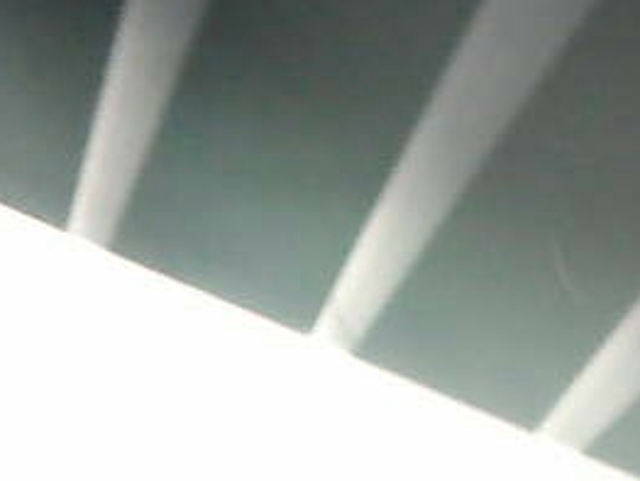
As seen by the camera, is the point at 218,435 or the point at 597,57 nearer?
the point at 597,57

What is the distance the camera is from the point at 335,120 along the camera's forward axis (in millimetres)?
285

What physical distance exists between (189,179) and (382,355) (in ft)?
0.253

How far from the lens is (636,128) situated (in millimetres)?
266

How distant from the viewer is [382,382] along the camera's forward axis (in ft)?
1.110

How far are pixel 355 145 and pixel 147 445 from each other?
0.131m

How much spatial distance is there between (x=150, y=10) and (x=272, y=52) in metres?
0.030

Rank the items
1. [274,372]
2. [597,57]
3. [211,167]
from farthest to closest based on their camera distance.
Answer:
[274,372] → [211,167] → [597,57]

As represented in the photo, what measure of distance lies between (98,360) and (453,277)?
11.3 cm

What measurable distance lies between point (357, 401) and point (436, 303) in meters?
0.044

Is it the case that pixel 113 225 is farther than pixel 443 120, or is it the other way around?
pixel 113 225

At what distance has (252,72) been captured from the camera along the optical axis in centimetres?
28.3

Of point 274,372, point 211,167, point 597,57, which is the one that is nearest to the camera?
point 597,57

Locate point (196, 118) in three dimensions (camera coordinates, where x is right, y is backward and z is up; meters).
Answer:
(-0.031, -0.295, 0.031)

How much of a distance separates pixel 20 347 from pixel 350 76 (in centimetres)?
14.1

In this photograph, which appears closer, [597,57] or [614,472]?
[597,57]

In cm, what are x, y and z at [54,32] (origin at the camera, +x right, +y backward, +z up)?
(-6.5, -29.0, 5.0)

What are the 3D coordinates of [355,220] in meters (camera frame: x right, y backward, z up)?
(0.010, -0.303, 0.005)

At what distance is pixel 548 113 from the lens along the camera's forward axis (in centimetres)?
26.9

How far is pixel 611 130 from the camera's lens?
268 mm

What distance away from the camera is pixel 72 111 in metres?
0.304

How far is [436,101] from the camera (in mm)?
275

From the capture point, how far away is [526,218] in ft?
0.947
